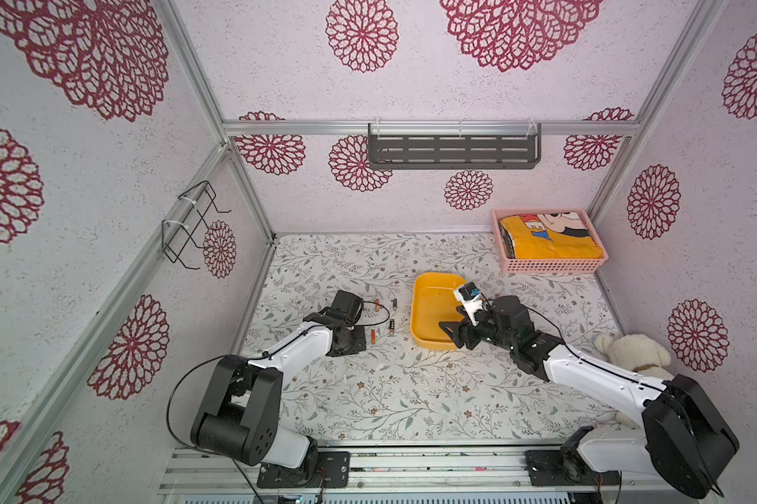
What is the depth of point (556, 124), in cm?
94.8
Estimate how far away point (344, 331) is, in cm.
69.2
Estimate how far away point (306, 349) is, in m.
0.568
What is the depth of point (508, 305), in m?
0.658
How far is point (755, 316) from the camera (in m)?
0.659
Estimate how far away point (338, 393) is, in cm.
87.1
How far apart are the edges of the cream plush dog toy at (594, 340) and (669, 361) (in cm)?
17.0
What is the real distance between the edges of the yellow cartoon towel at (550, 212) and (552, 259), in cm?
20.7
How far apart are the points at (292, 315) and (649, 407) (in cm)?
89.9
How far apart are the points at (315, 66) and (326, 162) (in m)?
0.283
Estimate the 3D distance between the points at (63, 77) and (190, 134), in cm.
30.3
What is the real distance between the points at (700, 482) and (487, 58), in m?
0.913
